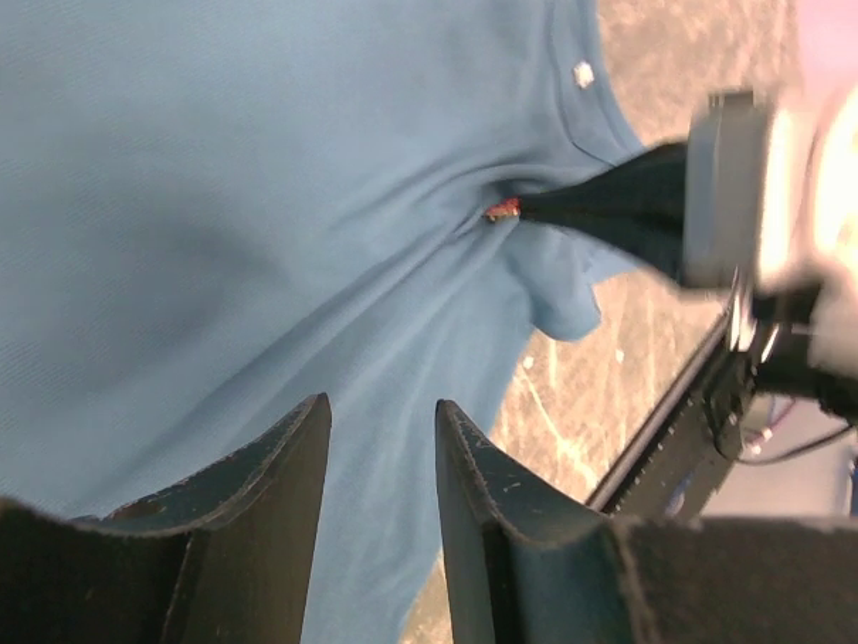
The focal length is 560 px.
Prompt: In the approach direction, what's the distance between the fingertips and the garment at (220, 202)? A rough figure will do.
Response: Roughly 104 millimeters.

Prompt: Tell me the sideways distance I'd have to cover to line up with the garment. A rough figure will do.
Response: Probably 69 millimeters to the left.

